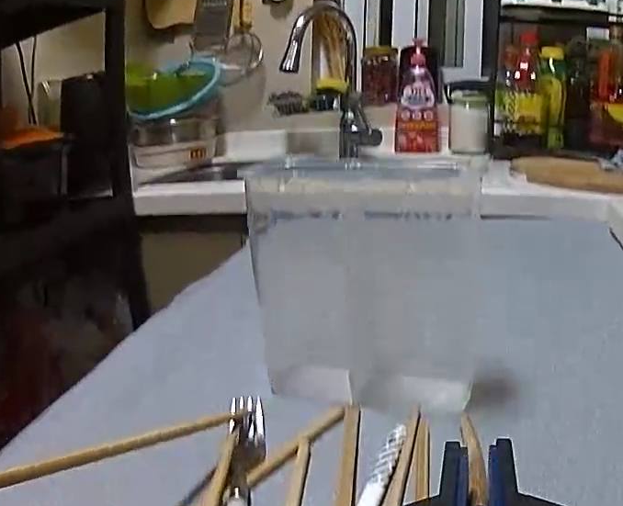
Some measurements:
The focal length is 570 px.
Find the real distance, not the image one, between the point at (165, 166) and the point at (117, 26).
Approximately 20.9 inches
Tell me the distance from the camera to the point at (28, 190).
Approximately 32.8 inches
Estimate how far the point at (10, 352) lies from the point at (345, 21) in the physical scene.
Approximately 37.4 inches
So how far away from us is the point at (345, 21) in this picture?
Approximately 47.7 inches
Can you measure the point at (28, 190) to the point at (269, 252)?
Approximately 25.6 inches
